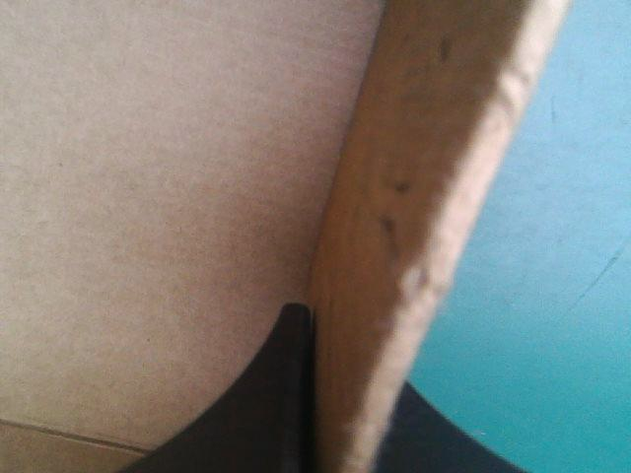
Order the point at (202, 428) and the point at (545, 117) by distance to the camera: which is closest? point at (202, 428)
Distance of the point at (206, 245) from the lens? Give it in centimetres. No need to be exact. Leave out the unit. 16
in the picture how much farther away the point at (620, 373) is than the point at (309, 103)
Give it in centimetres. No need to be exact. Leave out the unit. 3
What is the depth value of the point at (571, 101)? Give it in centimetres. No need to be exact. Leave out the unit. 15
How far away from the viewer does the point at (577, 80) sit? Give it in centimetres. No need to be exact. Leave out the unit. 15
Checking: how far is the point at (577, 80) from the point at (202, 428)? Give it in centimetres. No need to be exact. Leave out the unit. 14
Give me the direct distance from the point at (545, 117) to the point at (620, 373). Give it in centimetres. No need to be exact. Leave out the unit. 10
